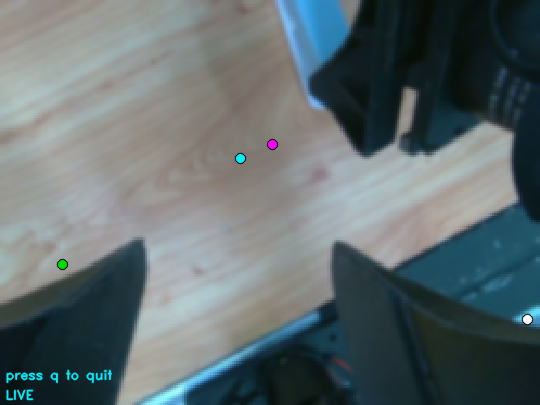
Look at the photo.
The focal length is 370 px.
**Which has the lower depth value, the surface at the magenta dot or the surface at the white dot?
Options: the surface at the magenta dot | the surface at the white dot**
the surface at the magenta dot

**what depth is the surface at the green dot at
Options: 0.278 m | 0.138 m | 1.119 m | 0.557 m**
0.278 m

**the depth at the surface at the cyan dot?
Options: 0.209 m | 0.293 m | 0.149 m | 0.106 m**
0.293 m

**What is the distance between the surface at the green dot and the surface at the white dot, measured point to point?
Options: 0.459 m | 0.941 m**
0.459 m

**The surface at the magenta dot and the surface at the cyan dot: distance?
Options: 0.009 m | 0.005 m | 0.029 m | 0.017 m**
0.029 m

